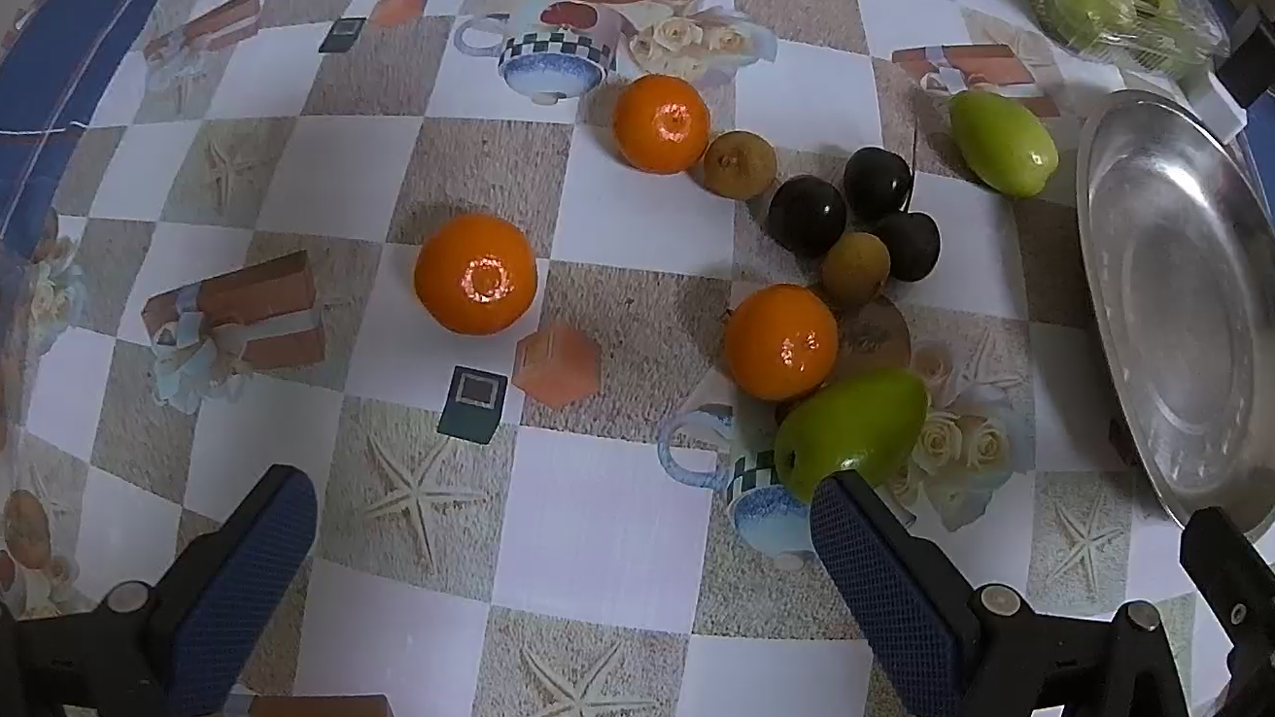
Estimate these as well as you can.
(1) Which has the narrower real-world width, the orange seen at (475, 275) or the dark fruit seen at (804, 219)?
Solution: The dark fruit.
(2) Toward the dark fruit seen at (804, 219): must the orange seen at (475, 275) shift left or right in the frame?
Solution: Right.
